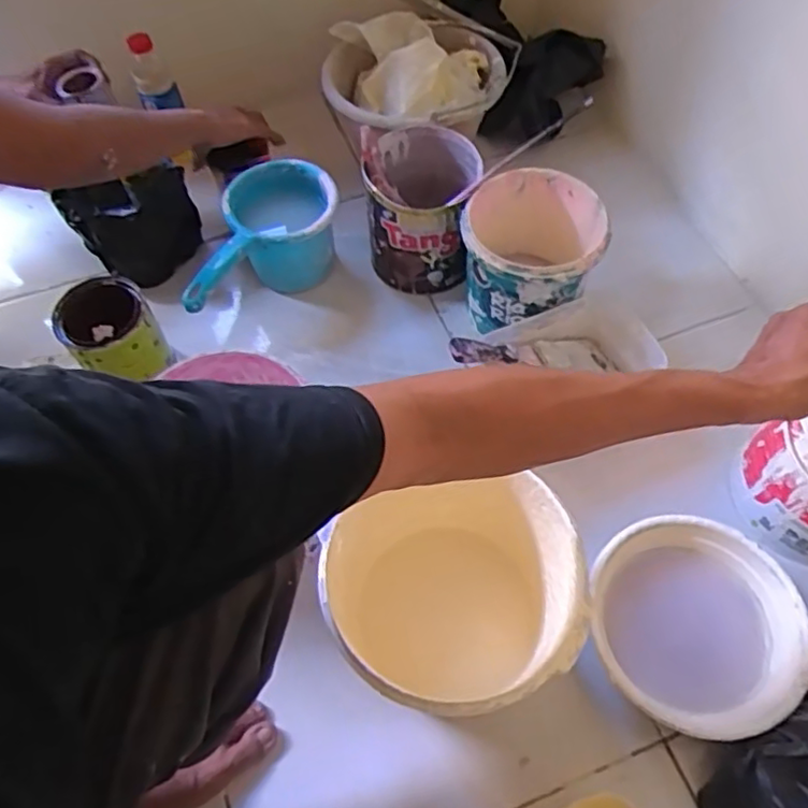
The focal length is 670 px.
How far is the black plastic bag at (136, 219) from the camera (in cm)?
92.0
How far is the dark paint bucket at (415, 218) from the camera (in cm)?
89.5
